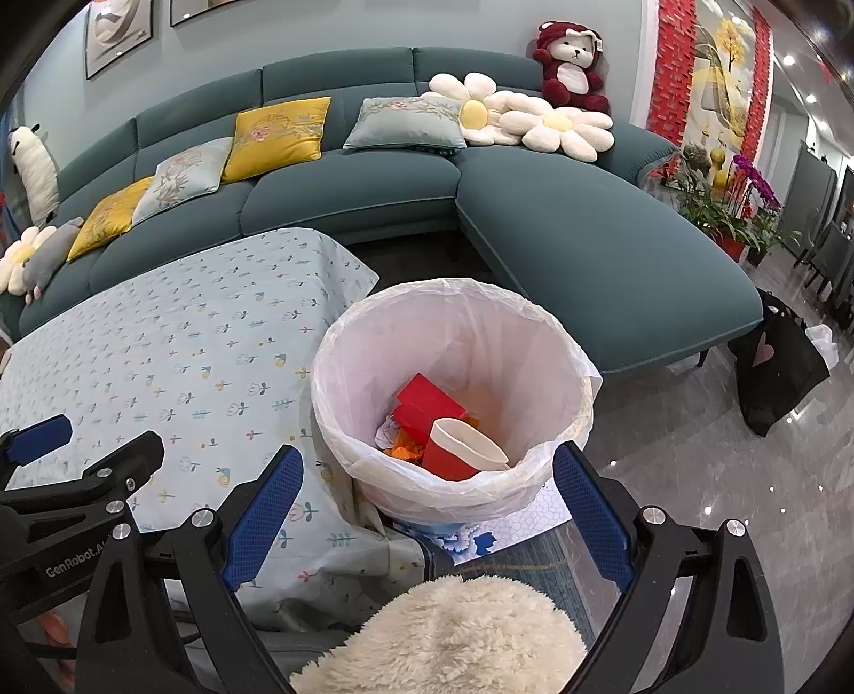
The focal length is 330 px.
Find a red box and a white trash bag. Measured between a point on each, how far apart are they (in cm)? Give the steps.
Red box: at (425, 403), depth ≈ 39.9 cm
White trash bag: at (490, 348), depth ≈ 40.4 cm
Offset in the image plane ≈ 10.5 cm
Depth offset = 40.4 - 39.9 = 0.5 cm
Distance = sqrt(offset in the image plane^2 + depth offset^2) = sqrt(10.5^2 + 0.5^2) = 10.5 cm
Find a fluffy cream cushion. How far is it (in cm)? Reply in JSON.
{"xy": [484, 635], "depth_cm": 10.9}
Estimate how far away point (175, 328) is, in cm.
36.2
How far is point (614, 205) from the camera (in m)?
0.718
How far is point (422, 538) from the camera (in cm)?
28.1
